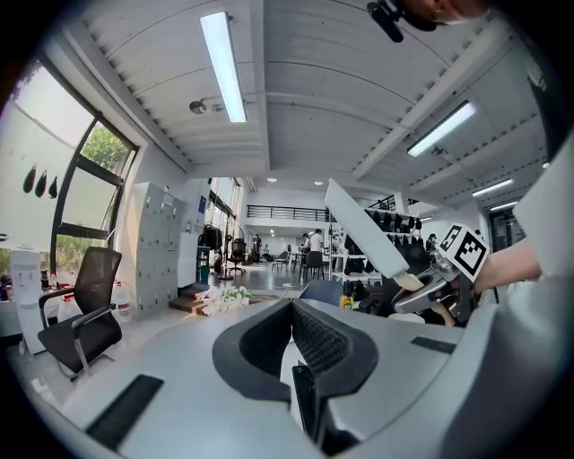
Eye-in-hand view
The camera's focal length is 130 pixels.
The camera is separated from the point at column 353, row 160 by 2.417 m.
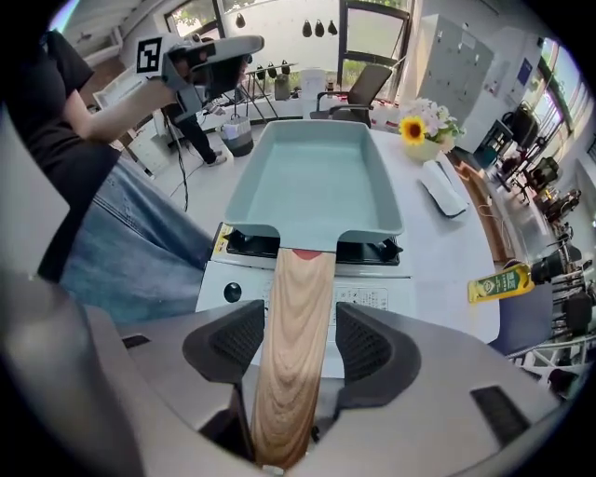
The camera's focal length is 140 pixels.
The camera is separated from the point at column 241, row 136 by 1.574 m.
